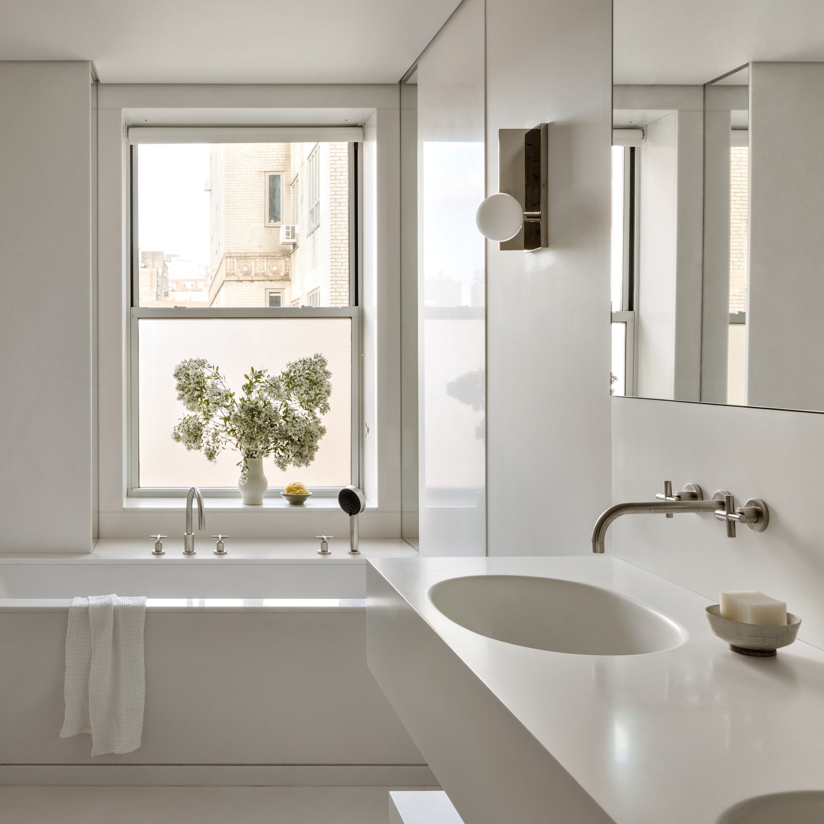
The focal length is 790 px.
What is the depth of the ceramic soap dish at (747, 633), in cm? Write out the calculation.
Endpoints: (706, 612), (800, 624)
Actual size ≈ 13.0 cm
Size in pixels = √((800 - 706)² + (624 - 612)²) = 95 px
Distance = focal length × actual size / size in pixels = 790 × 13.0 / 95 = 108.1 cm
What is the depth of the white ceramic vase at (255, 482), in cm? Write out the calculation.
Endpoints: (252, 458), (252, 505)
Actual size ≈ 21.9 cm
Size in pixels = 505 - 458 = 47 px
Distance = focal length × actual size / size in pixels = 790 × 21.9 / 47 = 368.1 cm
